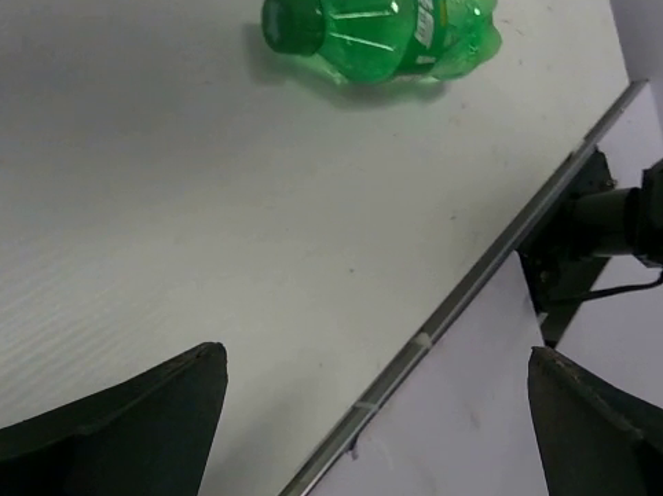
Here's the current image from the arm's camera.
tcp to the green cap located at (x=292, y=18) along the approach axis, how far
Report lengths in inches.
7.3
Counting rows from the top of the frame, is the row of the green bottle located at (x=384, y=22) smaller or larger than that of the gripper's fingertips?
smaller
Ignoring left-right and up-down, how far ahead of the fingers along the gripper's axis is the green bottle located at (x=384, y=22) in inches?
8.2
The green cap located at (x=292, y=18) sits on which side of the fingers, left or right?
left
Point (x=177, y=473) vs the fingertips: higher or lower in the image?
lower
